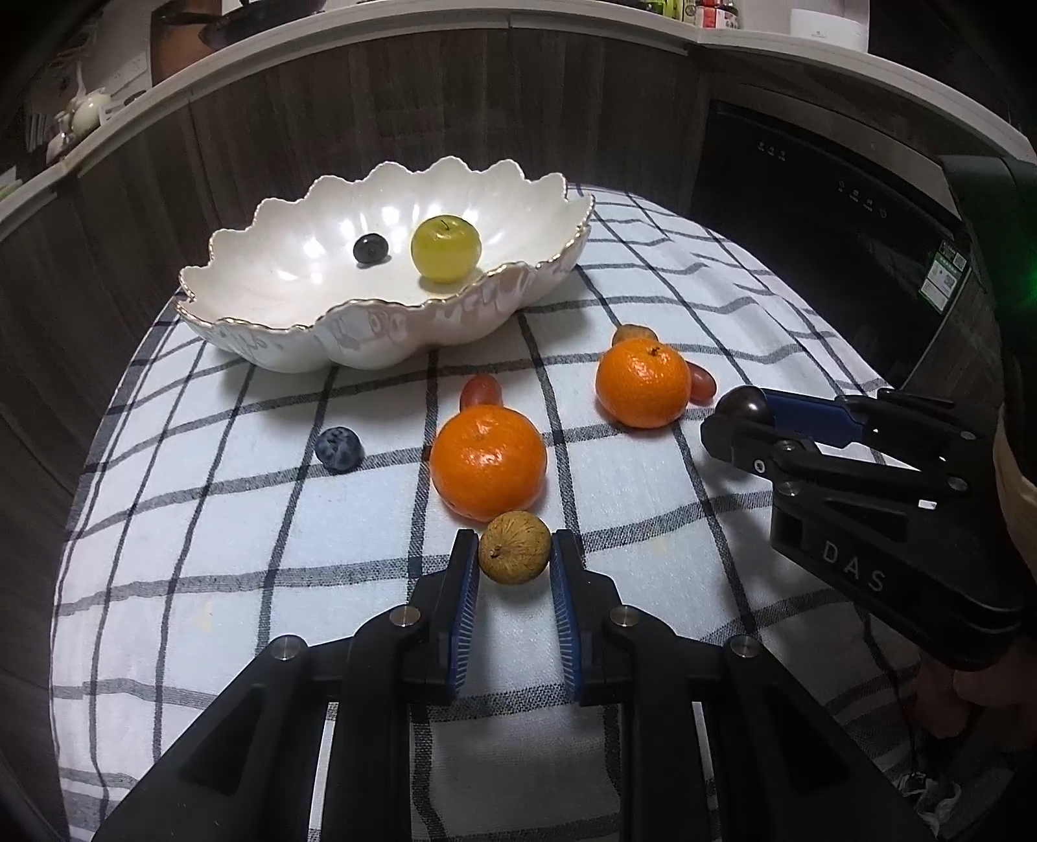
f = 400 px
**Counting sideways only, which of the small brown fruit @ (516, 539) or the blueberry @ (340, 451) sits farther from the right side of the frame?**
the blueberry

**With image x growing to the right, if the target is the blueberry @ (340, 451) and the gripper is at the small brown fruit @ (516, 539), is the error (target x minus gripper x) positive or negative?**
negative

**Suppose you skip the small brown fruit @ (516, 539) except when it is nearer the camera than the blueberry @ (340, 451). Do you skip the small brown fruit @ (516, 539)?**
no

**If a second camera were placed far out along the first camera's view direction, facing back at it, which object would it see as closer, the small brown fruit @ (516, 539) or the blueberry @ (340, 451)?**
the blueberry

